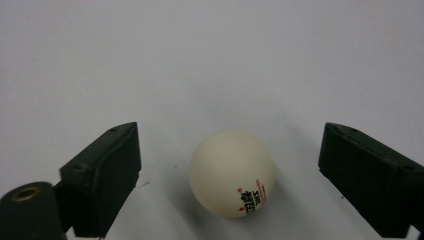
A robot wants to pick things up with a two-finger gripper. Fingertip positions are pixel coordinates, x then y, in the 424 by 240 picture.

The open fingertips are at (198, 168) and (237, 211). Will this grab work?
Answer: No

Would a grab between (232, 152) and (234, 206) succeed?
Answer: No

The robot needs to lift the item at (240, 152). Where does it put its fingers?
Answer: [[176, 151], [282, 206]]

